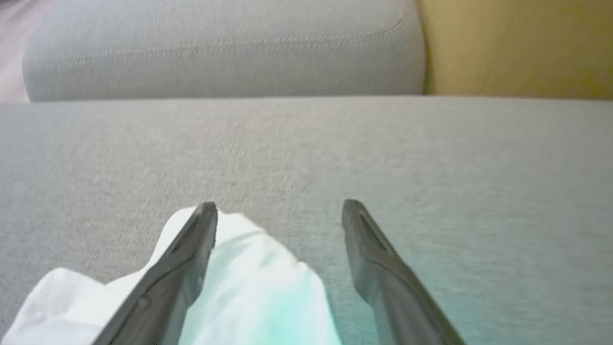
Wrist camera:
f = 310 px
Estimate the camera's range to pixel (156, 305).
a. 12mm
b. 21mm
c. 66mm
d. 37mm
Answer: c. 66mm
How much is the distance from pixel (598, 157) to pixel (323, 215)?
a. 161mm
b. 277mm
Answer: a. 161mm
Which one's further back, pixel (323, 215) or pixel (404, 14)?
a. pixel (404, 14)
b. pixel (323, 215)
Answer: a. pixel (404, 14)
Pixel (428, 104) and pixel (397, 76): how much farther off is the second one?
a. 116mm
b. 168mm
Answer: b. 168mm
